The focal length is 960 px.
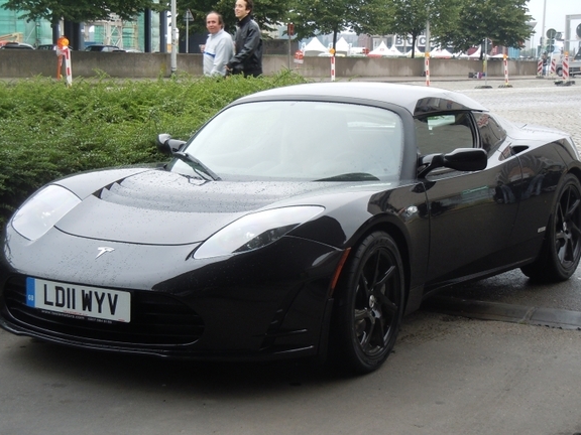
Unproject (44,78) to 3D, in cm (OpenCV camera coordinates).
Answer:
(-236, -134, 920)

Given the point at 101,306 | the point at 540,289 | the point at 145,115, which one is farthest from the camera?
the point at 145,115

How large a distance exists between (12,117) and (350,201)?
3.95m

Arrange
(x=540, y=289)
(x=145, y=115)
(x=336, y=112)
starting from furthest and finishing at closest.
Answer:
(x=145, y=115), (x=540, y=289), (x=336, y=112)

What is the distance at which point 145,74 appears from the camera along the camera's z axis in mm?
37068

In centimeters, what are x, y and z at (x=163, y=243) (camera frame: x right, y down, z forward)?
(-53, 11, 399)

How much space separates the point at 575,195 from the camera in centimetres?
652

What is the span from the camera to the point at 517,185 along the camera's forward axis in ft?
18.6

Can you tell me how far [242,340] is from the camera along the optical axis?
388 cm

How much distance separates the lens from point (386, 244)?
4386 mm

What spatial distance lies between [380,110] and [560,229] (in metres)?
1.90

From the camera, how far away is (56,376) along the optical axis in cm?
418

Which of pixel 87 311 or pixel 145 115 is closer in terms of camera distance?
pixel 87 311

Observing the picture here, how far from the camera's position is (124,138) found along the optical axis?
7216mm

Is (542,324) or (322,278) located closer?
(322,278)

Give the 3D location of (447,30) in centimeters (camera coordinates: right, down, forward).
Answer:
(1031, -1230, 6286)

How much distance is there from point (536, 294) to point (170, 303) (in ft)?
10.2

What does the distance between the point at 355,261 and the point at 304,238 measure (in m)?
0.29

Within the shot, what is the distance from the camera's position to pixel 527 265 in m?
6.17

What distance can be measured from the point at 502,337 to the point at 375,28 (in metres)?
51.8

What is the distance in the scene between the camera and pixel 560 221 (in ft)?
20.9

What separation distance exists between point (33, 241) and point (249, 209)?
3.24ft
